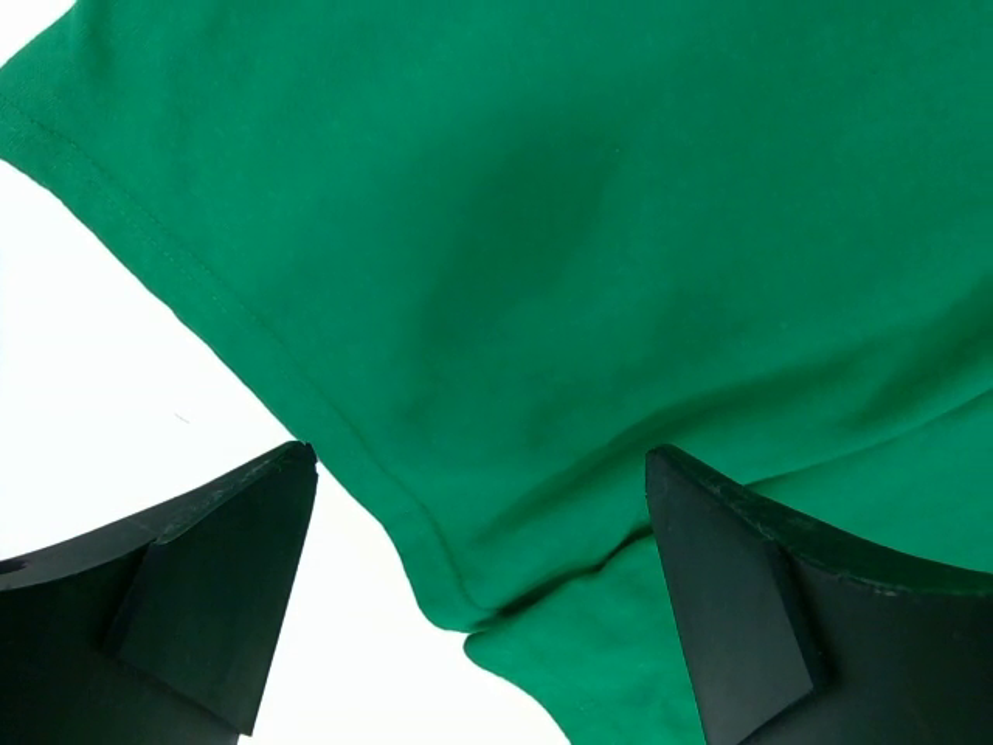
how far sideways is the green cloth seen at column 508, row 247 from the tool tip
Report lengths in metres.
right 0.008 m
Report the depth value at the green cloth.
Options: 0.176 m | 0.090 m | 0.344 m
0.176 m
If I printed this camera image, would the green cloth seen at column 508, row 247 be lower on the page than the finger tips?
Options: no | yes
no
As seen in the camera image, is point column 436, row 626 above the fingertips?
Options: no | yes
no
